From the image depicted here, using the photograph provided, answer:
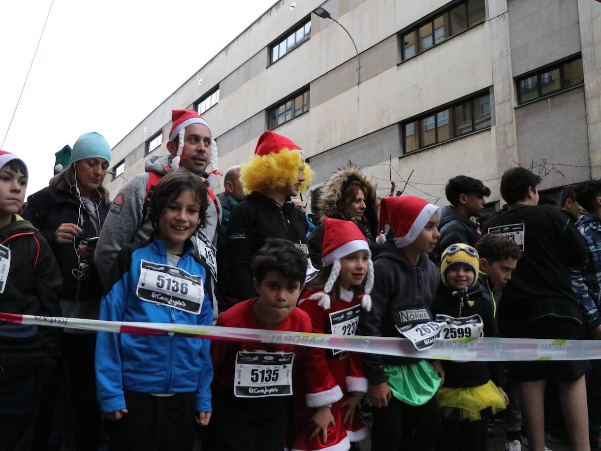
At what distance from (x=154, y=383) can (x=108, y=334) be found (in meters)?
0.30

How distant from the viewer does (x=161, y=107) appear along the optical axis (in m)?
32.2

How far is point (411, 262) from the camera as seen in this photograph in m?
3.26

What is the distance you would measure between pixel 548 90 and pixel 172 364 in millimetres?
12064

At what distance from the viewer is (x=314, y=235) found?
3837mm

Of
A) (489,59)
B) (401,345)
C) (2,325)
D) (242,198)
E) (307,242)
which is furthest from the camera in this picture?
(489,59)

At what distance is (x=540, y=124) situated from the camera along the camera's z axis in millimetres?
11866

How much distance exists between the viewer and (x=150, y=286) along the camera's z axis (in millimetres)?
2421

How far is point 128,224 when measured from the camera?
2.80 metres

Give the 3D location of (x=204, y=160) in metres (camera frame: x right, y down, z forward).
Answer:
(-0.62, -0.42, 3.38)

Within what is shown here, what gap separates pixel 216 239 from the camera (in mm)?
3401

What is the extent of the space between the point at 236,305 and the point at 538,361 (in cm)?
218

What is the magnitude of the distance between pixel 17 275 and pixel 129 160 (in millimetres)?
35813

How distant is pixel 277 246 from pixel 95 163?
5.14 ft

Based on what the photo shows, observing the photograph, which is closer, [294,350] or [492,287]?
[294,350]

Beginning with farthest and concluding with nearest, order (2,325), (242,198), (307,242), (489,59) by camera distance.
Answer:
1. (489,59)
2. (242,198)
3. (307,242)
4. (2,325)

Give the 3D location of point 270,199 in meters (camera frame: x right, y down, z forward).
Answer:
(-0.20, -0.17, 3.46)

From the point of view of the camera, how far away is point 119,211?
2.82 m

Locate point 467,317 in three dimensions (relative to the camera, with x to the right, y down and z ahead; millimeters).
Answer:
(1066, 590, 3317)

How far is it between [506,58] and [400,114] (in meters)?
3.77

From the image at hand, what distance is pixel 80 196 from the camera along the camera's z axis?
136 inches

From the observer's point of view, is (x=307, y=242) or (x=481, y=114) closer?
(x=307, y=242)
